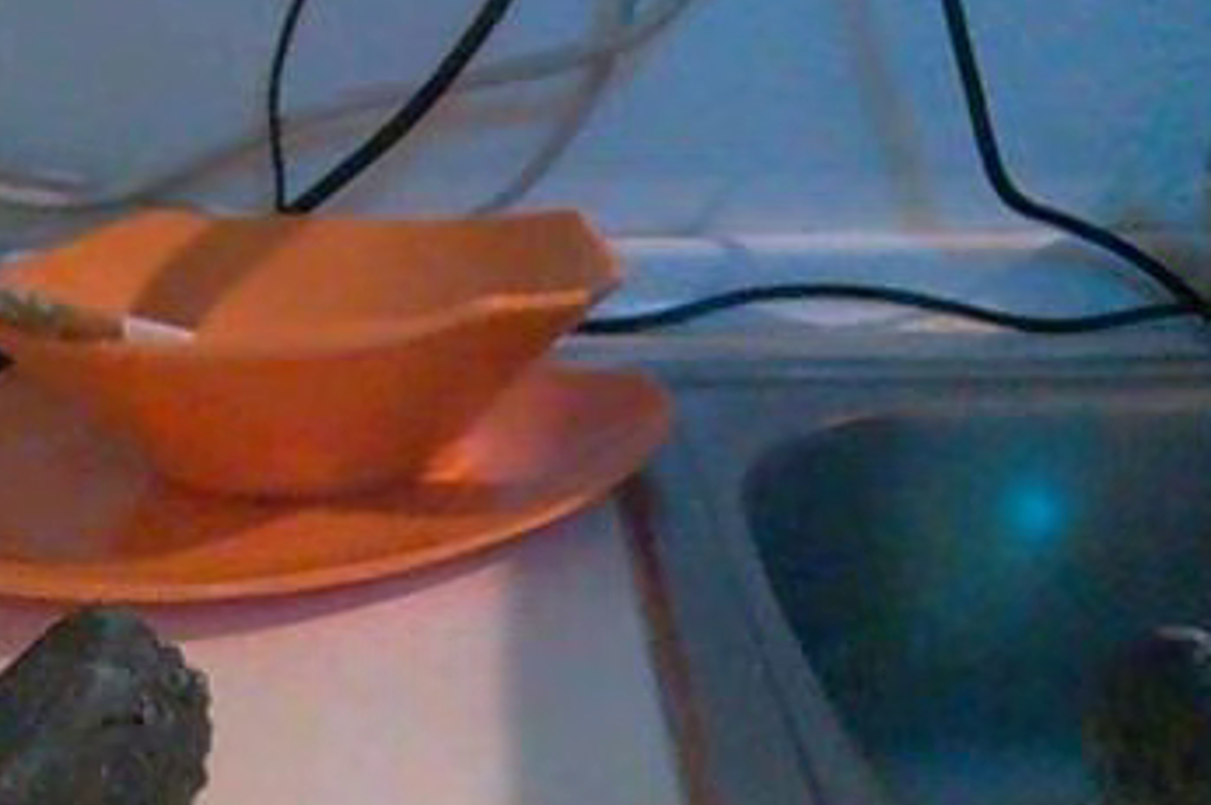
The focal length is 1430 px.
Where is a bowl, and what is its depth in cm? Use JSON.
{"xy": [400, 365], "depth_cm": 34.7}
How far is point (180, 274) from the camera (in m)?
0.465
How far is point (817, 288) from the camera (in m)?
0.569
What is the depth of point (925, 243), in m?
0.566
